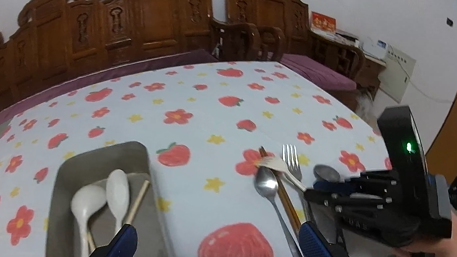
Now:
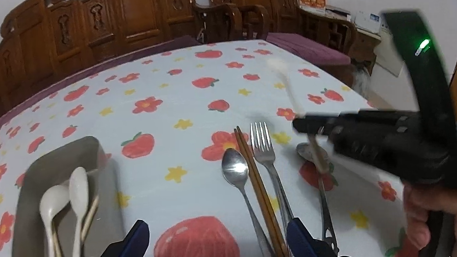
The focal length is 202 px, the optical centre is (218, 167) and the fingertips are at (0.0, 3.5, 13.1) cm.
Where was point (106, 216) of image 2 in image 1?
[152, 219]
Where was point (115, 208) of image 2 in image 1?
[158, 212]
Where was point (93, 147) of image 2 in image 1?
[136, 152]
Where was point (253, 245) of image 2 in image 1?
[284, 248]
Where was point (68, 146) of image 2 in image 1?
[107, 148]
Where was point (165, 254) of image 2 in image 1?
[208, 255]
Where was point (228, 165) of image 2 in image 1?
[262, 181]
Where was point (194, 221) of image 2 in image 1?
[233, 227]
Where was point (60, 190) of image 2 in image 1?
[96, 190]
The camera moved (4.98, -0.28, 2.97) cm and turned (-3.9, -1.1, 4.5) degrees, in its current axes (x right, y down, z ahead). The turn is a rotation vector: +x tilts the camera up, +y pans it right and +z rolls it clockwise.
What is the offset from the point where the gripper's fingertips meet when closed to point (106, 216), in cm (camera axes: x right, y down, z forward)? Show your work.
Same point in image 1: (152, 219)
Lens distortion: too large to triangulate
Depth by eye ~ 14.9 cm
Right of the camera ~ -9.5 cm
Down from the camera ~ 4.1 cm
Offset = (right, down, depth) - fingertips = (-9.5, 4.1, 14.9) - (0.0, 3.5, 13.1) = (-9.5, 0.6, 1.8) cm
If I closed now, would that point be between the fingertips? no
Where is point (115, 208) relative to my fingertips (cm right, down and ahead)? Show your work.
Same point in image 1: (158, 212)
Lens distortion: too large to triangulate
Depth by eye ~ 18.4 cm
Right of the camera ~ -10.5 cm
Down from the camera ~ 4.1 cm
Offset = (right, down, depth) - fingertips = (-10.5, 4.1, 18.4) - (0.0, 3.5, 13.1) = (-10.5, 0.6, 5.3) cm
If I closed now, would that point be between the fingertips? no
